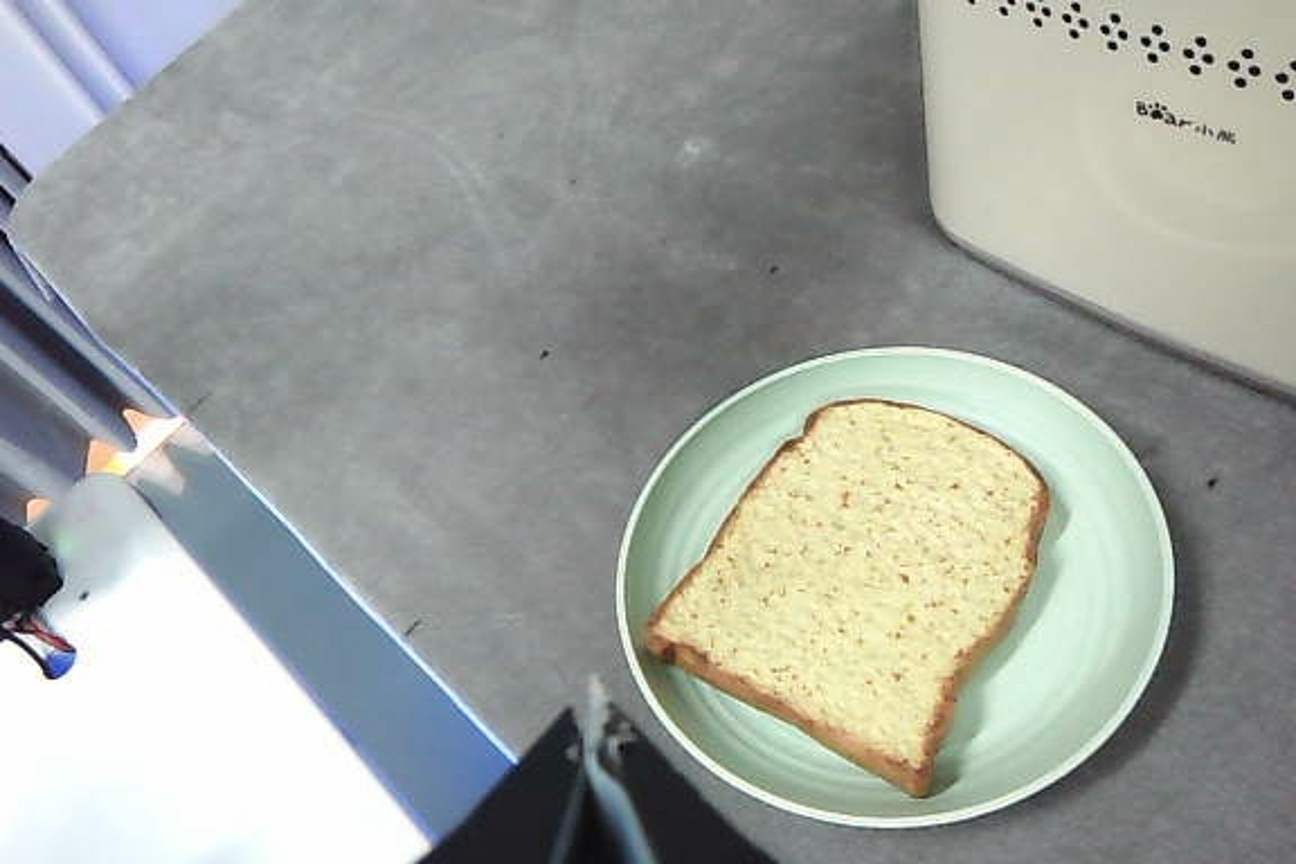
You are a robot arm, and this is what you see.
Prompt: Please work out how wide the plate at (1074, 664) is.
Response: 0.196 m

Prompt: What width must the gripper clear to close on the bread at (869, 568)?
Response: 0.110 m

